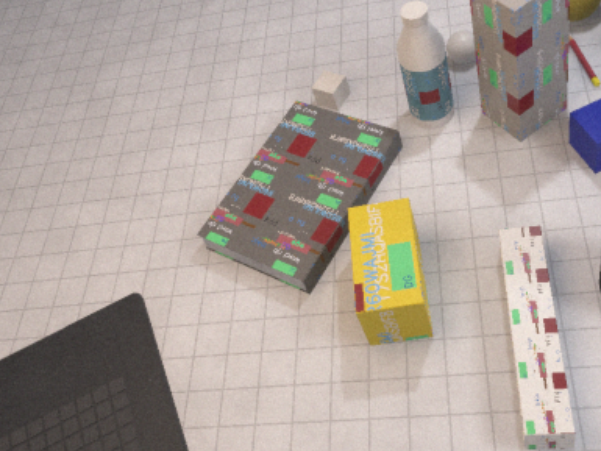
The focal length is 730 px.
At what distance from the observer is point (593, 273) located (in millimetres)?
744

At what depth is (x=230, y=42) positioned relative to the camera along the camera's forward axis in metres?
1.10

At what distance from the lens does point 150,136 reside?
3.379ft

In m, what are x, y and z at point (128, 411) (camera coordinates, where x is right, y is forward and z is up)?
(-0.178, 0.787, -0.192)

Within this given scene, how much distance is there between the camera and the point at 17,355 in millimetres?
866

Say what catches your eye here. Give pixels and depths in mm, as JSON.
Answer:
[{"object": "ball", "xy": [461, 47], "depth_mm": 919}, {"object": "box", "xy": [387, 273], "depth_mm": 721}, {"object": "bottle", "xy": [425, 67], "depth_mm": 818}]

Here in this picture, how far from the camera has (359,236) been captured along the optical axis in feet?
2.47

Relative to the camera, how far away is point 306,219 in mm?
840

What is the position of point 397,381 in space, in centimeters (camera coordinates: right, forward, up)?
(9.6, 73.9, -15.4)

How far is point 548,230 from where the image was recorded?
785 mm

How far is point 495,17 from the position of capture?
2.400 ft
